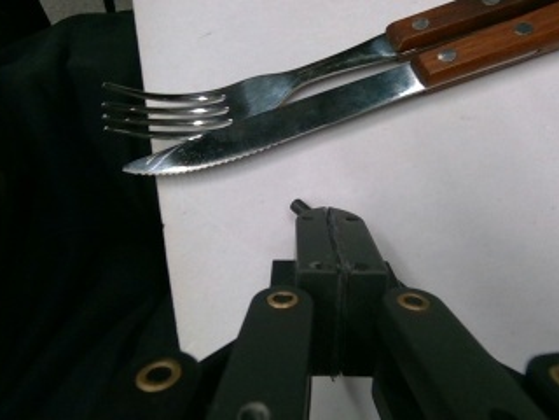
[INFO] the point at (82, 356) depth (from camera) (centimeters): 19.5
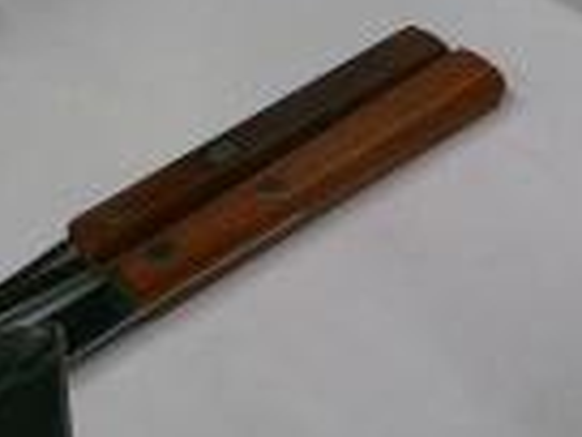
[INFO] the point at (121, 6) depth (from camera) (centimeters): 28.7
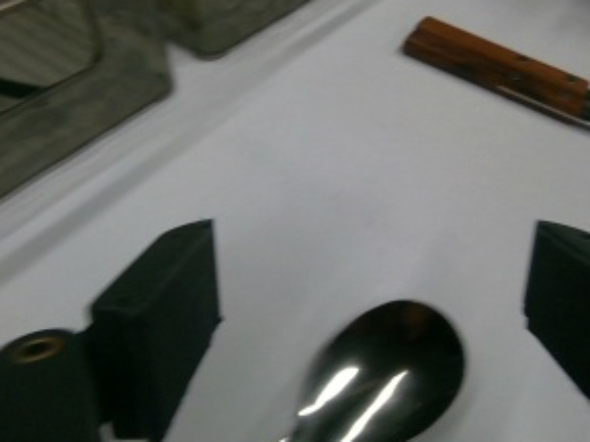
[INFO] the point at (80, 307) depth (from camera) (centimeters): 15.3
